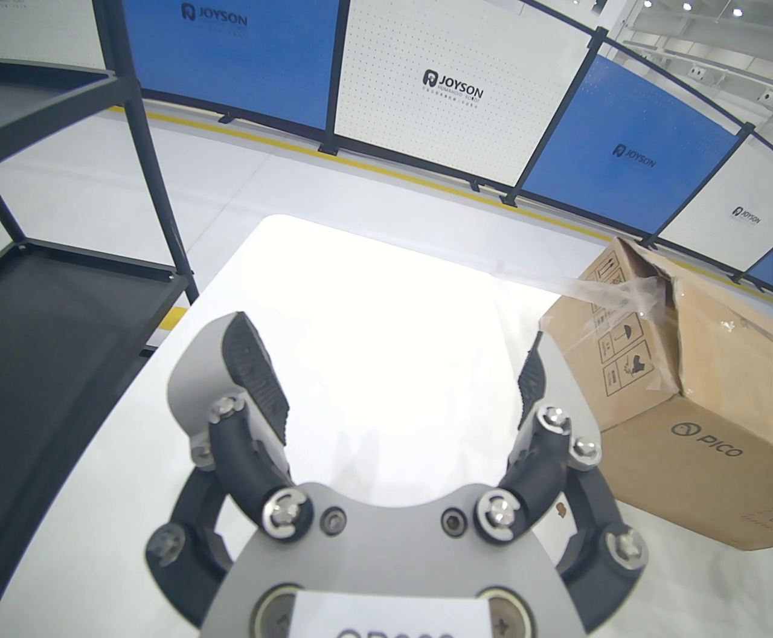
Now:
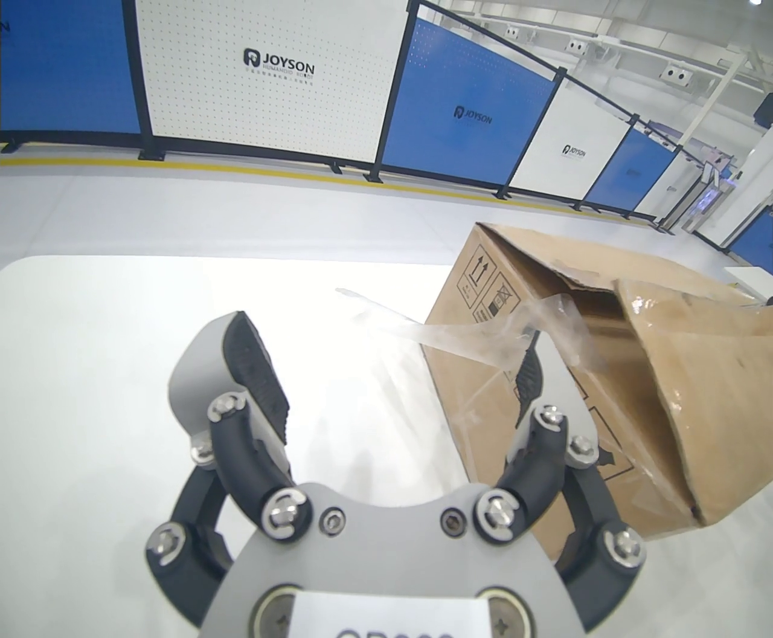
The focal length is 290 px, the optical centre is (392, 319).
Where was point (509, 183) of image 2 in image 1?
[659, 234]
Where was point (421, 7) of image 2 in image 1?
[602, 44]
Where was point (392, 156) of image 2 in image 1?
[534, 183]
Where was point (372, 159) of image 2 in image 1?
[513, 183]
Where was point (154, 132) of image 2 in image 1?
[336, 130]
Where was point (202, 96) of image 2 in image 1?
[380, 107]
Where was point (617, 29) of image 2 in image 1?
out of view
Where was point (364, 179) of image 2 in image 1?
[499, 200]
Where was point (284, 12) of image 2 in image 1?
[469, 40]
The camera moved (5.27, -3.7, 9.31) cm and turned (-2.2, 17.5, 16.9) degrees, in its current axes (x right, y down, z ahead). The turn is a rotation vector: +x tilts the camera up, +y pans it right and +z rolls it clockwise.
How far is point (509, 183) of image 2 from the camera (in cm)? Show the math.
Same point in image 1: (659, 234)
Lens distortion: too large to triangulate
Estimated depth ≈ 293.1 cm
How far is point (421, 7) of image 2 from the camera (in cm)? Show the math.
Same point in image 1: (602, 44)
Lens distortion: too large to triangulate
Estimated depth ≈ 165.9 cm
